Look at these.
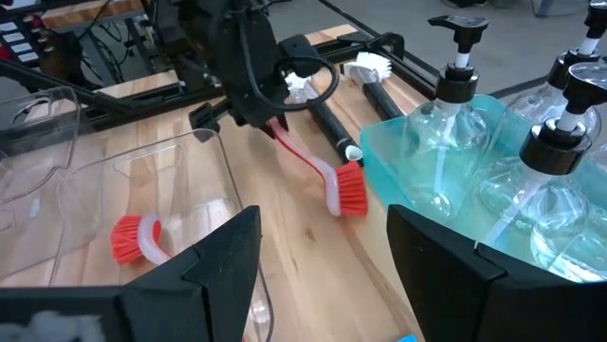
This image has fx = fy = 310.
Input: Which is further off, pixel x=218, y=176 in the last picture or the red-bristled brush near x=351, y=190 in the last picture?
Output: pixel x=218, y=176 in the last picture
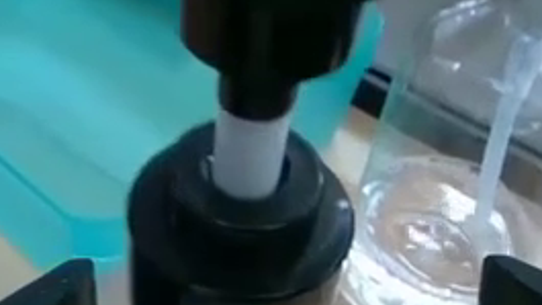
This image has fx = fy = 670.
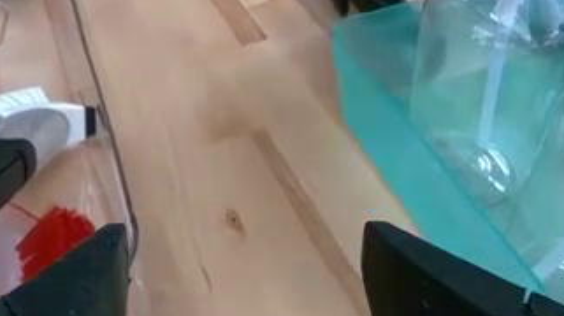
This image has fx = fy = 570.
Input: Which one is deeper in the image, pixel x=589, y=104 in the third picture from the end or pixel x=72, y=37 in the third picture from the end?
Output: pixel x=72, y=37 in the third picture from the end
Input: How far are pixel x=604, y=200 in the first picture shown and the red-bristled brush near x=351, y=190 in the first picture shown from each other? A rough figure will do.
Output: 24 cm
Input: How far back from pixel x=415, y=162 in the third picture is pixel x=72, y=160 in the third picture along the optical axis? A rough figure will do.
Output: 7 cm
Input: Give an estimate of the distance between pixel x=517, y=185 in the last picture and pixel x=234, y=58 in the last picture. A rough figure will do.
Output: 22 cm
